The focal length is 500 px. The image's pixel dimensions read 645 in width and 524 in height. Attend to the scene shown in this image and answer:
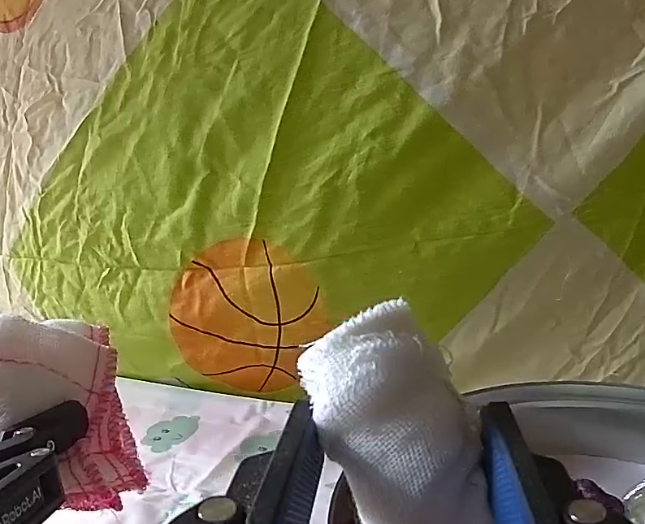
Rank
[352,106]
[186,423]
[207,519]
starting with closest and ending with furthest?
[207,519], [352,106], [186,423]

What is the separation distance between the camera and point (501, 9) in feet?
1.013

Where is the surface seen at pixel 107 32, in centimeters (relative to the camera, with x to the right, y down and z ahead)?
(-20.9, -21.4, 40.5)

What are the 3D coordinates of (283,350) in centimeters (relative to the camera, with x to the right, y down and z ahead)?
(-3.4, 7.5, 42.1)

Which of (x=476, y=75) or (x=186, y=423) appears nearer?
(x=476, y=75)

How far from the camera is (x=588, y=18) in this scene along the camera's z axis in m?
0.293

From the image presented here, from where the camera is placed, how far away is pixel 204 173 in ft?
1.296

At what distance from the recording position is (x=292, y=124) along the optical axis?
0.367 metres

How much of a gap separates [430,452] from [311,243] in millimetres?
287

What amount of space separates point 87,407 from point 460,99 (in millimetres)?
299

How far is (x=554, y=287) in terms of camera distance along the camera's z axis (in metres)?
0.355

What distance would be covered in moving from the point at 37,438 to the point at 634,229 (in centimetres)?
39.5

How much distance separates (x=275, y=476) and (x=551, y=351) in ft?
1.130

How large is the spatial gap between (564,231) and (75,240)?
436 mm

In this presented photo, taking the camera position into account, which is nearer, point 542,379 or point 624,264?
point 624,264

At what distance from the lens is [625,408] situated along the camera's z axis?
28.3 cm

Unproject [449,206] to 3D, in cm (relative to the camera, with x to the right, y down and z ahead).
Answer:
(9.1, -4.0, 35.0)

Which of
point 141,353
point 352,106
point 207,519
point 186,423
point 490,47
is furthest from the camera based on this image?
point 141,353

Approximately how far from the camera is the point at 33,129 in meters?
0.449

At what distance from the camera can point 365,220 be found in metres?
0.365

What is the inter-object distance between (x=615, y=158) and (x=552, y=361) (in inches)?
6.74

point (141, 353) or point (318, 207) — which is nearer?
point (318, 207)

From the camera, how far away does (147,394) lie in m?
0.468
